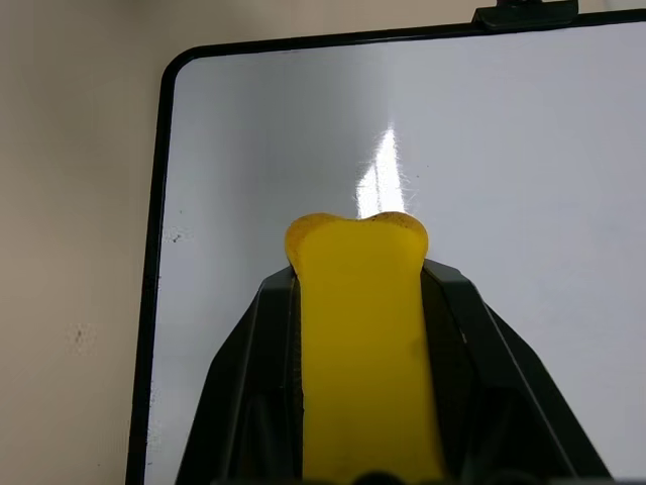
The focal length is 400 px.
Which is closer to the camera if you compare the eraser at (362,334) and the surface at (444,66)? The eraser at (362,334).
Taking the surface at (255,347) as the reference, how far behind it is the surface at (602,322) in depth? 31 millimetres.
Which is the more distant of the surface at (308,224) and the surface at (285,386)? The surface at (308,224).
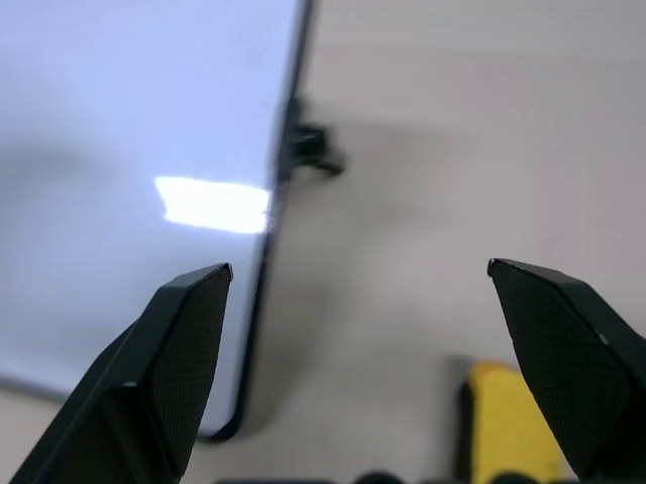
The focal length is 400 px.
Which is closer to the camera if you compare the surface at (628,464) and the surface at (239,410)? The surface at (628,464).
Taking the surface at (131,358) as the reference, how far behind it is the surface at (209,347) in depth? 26 millimetres.
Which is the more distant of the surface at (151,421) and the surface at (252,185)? The surface at (252,185).
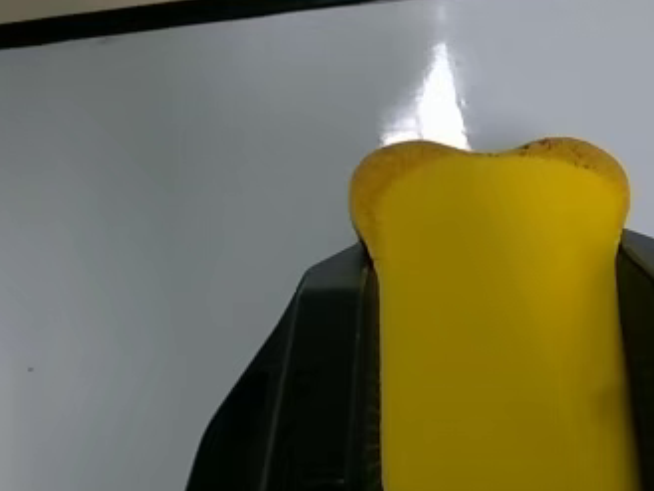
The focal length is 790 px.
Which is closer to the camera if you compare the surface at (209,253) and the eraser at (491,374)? The eraser at (491,374).
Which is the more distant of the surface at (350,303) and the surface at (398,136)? The surface at (398,136).
